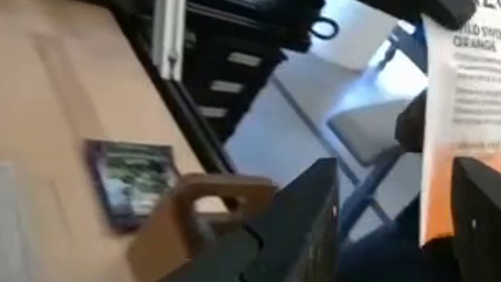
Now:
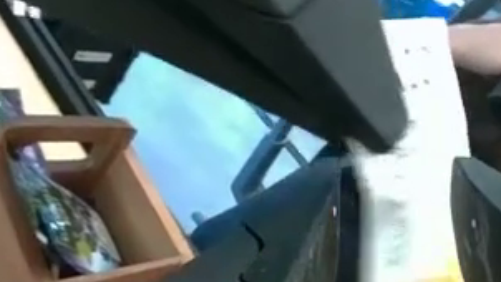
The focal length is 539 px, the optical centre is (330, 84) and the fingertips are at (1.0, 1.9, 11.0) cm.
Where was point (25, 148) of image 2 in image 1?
[194, 201]
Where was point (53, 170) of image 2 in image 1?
[209, 220]
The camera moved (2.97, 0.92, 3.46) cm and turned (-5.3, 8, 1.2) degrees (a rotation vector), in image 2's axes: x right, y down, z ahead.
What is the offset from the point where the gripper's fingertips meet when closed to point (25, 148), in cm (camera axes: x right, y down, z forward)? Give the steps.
Same point in image 1: (194, 201)
Lens distortion: small
With the camera's turn undone = (194, 201) rotated by (5.3, -8, -1.2) degrees = (115, 157)
Shift in x = 115 − 25 = 90 px
Pixels from centre = 115 − 330 = -215 px
Depth = (focal length × move right − pixels from centre × move ahead) ÷ shift = (539 × 2.97 − (-215) × 3.46) ÷ 90 = (1600.83 − (-743.9)) ÷ 90 = 2344.73 ÷ 90 = 26.1 cm
Right of the camera = (x − centre x) × depth ÷ focal length = (25 − 330) × 26.1 ÷ 539 = -14.8 cm
Down from the camera = (y − centre y) × depth ÷ focal length = (148 − 84) × 26.1 ÷ 539 = 3.1 cm
Offset = (right, down, depth) − fingertips = (-14.8, 3.1, 26.1) − (1.0, 1.9, 11.0) = (-15.8, 1.2, 15.1) cm
Would the fingertips close on that exact spot? no
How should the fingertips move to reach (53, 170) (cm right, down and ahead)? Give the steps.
Same point in image 1: (209, 220)
Lens distortion: small
With the camera's turn undone = (209, 220) rotated by (5.3, -8, -1.2) degrees = (133, 176)
Shift in x = 133 − 53 = 80 px
Pixels from centre = 133 − 330 = -197 px
Depth = (focal length × move right − pixels from centre × move ahead) ÷ shift = (539 × 2.97 − (-197) × 3.46) ÷ 80 = (1600.83 − (-681.62)) ÷ 80 = 2282.45 ÷ 80 = 28.5 cm
Right of the camera = (x − centre x) × depth ÷ focal length = (53 − 330) × 28.5 ÷ 539 = -14.6 cm
Down from the camera = (y − centre y) × depth ÷ focal length = (170 − 84) × 28.5 ÷ 539 = 4.5 cm
Offset = (right, down, depth) − fingertips = (-14.6, 4.5, 28.5) − (1.0, 1.9, 11.0) = (-15.6, 2.6, 17.5) cm
Would the fingertips close on that exact spot? no
